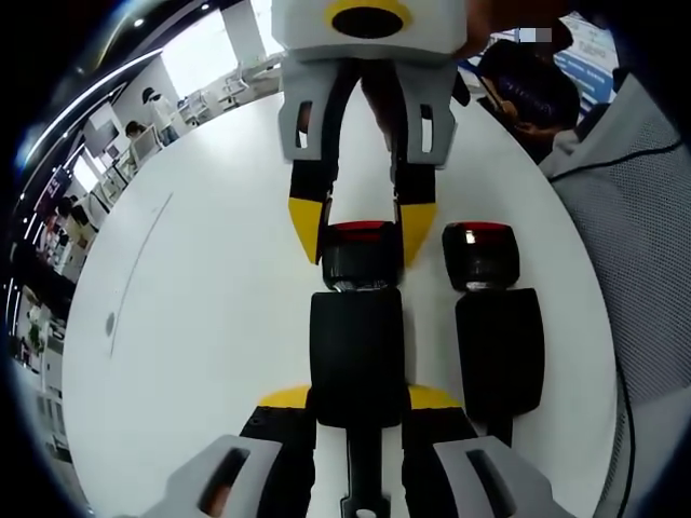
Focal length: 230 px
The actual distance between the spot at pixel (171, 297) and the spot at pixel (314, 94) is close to 23.0 centimetres.
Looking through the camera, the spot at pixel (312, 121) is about 10.2 centimetres away.
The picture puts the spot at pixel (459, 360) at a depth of 13.1 centimetres.
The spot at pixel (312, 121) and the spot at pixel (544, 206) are 24.0 centimetres apart.
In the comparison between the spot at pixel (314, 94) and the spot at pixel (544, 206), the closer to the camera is the spot at pixel (314, 94).
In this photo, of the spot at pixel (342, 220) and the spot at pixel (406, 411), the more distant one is the spot at pixel (342, 220).
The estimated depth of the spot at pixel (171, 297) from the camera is 18.3 centimetres.
